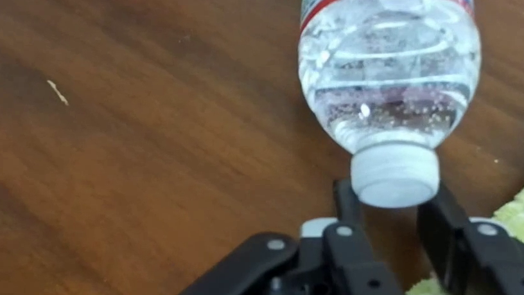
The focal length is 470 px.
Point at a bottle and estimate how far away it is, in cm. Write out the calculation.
Position in the image: (388, 44)
Edge pixels: (299, 65), (480, 65)
Size in pixels = 480 - 299 = 181 px
True size ≈ 5.7 cm
Distance = focal length · true size / size in pixels = 470 · 5.7 / 181 = 14.8 cm
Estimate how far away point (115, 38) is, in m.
0.21
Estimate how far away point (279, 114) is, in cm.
20.0
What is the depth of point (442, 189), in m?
0.16
